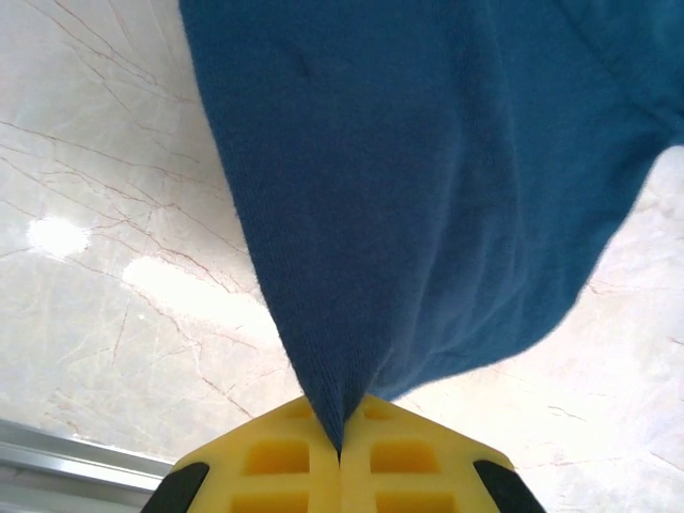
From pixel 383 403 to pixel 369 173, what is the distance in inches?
3.16

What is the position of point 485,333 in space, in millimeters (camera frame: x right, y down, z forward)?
(65, 33, 181)

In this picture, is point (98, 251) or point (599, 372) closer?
point (98, 251)

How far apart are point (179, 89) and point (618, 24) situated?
156 millimetres

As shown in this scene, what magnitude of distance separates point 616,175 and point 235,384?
0.178m

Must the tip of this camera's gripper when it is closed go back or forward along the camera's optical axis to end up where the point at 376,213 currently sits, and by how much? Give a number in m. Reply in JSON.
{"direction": "forward", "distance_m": 0.045}

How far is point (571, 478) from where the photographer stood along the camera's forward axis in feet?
0.794

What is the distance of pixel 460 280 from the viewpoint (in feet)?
0.511

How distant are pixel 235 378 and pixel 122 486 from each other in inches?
2.56

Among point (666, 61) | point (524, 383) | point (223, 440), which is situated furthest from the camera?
point (524, 383)

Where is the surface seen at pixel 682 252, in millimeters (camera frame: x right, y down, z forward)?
(168, -3, 202)

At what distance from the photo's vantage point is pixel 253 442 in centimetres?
6.9

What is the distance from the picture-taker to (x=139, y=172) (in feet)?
0.431

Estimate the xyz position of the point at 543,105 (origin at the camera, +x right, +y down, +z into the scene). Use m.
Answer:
(0.078, -0.057, 0.157)

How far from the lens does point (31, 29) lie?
11.3 centimetres

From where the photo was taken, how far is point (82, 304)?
0.462 ft

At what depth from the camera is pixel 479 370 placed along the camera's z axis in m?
0.195

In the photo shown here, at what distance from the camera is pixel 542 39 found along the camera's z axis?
0.149m

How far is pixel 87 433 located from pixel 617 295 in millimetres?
239

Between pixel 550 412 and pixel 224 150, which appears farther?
pixel 550 412

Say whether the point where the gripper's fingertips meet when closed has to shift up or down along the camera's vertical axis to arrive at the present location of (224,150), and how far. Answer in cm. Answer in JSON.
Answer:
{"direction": "up", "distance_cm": 6.8}

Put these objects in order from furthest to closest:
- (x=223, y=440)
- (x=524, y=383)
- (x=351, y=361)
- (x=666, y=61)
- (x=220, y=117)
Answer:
(x=524, y=383)
(x=666, y=61)
(x=220, y=117)
(x=351, y=361)
(x=223, y=440)

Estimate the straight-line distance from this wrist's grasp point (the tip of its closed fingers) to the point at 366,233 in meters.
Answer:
0.059

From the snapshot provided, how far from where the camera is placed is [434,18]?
0.135 meters

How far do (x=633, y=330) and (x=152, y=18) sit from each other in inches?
9.77

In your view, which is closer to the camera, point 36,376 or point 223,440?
point 223,440

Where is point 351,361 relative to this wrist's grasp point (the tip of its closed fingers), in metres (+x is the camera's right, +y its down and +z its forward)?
(0.003, -0.011, 0.004)
